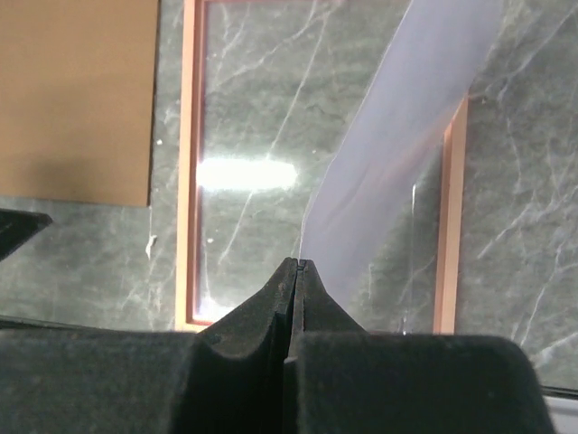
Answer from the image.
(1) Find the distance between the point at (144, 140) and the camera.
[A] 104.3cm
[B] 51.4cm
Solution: B
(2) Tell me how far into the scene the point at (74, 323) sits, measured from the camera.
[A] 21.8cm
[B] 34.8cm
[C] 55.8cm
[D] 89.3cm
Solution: C
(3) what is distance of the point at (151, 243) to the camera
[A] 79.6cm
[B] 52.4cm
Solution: B
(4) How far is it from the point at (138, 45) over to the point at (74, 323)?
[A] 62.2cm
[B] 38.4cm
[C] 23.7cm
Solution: B
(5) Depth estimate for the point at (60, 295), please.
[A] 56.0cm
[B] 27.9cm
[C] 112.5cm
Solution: A
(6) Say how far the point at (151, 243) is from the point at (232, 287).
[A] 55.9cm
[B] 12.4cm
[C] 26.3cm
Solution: B
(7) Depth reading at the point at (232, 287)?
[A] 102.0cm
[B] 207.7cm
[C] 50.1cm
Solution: C
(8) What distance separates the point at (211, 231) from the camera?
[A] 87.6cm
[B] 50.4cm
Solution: B
